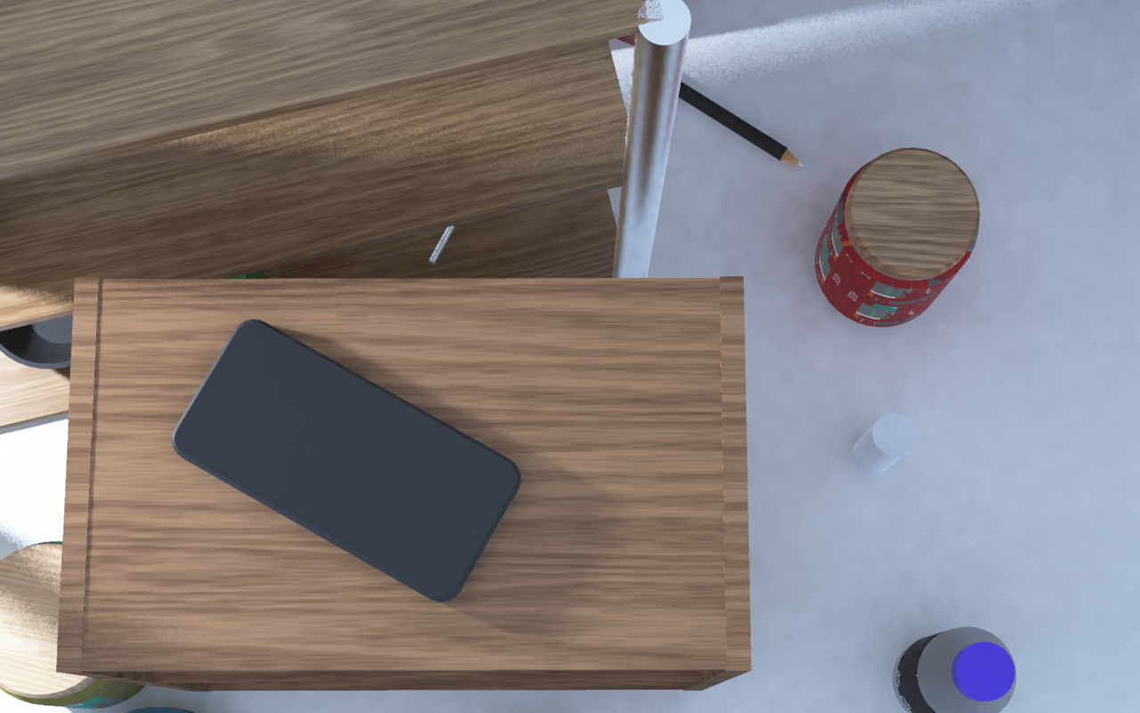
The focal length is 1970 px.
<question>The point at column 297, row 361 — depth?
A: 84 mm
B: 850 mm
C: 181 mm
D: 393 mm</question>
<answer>B</answer>
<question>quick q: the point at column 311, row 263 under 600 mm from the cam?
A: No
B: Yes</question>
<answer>A</answer>
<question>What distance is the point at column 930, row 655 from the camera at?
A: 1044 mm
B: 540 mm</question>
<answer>A</answer>
